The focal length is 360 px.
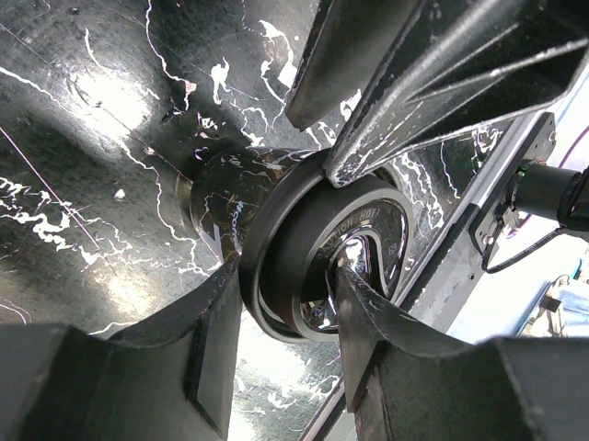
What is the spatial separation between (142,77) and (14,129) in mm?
59

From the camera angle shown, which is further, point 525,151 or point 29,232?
point 525,151

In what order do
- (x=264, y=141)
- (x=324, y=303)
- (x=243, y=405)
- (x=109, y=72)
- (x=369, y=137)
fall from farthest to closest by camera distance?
(x=243, y=405)
(x=264, y=141)
(x=109, y=72)
(x=324, y=303)
(x=369, y=137)

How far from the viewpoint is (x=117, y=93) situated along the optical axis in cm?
16.9

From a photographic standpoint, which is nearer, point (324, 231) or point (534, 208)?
point (324, 231)

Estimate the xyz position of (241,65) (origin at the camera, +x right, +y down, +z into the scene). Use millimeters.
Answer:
(-31, -89, 201)

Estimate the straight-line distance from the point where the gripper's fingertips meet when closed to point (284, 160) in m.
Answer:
0.048

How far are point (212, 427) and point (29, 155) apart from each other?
0.146m

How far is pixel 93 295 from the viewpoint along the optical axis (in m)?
0.192

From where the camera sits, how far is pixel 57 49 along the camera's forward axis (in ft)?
0.495

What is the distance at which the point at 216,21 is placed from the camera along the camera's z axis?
0.610ft

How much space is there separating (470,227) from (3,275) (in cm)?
43.9

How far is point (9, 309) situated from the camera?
0.560 feet

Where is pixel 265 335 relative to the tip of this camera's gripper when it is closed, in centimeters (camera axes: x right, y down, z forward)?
(-2.2, 6.9, 13.4)

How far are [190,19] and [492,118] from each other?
0.149 metres

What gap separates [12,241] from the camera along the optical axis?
6.41 inches

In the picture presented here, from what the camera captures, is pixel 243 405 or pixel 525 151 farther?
pixel 525 151

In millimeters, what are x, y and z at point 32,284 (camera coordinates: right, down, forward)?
(-129, 30, 173)

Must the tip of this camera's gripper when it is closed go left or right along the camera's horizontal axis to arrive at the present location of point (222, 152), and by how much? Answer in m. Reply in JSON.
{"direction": "left", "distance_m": 0.039}

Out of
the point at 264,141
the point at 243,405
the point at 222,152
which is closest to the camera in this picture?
the point at 222,152

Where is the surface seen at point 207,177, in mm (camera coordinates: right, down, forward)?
(-46, -24, 187)

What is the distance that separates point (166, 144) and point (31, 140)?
0.059 metres

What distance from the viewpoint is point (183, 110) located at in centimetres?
19.1

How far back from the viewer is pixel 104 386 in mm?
40

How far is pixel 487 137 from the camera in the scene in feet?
1.304

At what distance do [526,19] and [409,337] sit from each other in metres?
0.091

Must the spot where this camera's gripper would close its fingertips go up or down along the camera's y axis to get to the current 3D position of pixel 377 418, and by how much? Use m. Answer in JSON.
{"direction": "down", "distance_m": 0.017}
